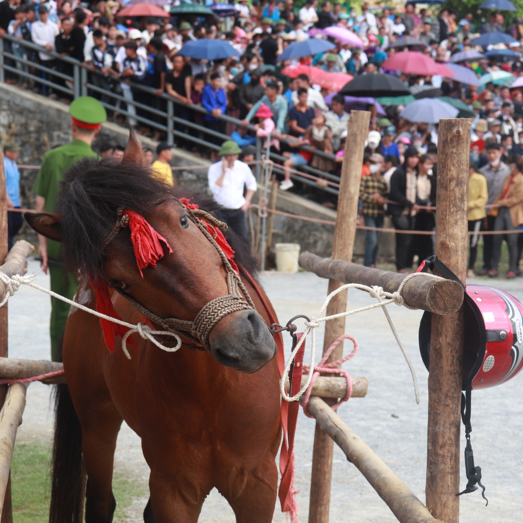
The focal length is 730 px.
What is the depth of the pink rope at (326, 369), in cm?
335.7
